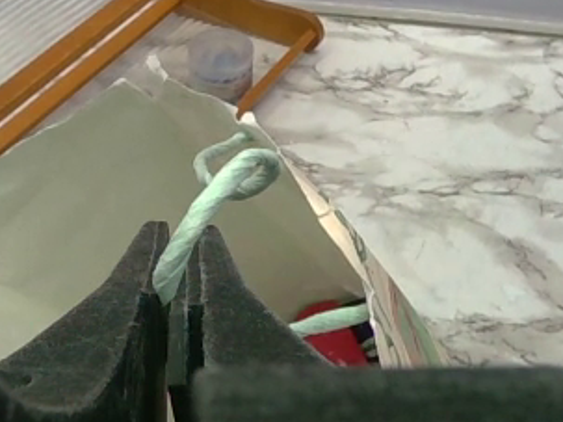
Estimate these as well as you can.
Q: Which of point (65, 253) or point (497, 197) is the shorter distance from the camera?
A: point (65, 253)
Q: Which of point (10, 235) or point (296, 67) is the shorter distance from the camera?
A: point (10, 235)
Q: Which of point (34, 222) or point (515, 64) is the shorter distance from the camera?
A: point (34, 222)
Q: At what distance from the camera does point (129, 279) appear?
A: about 4.2 in
